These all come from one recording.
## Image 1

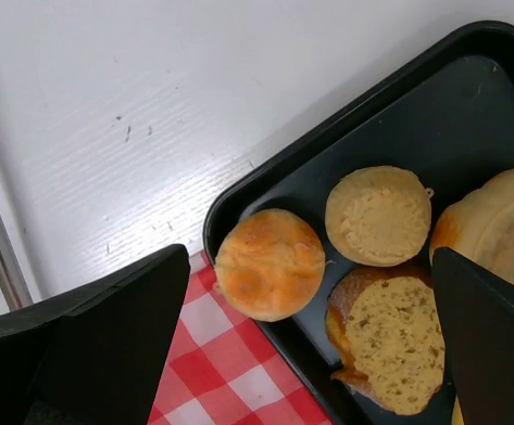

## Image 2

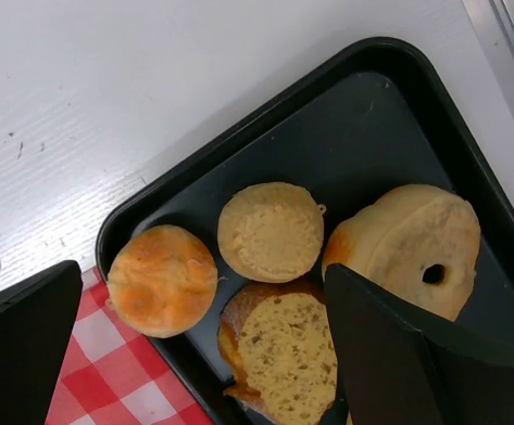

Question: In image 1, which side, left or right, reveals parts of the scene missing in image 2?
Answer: Left.

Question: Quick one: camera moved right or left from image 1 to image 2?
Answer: Right.

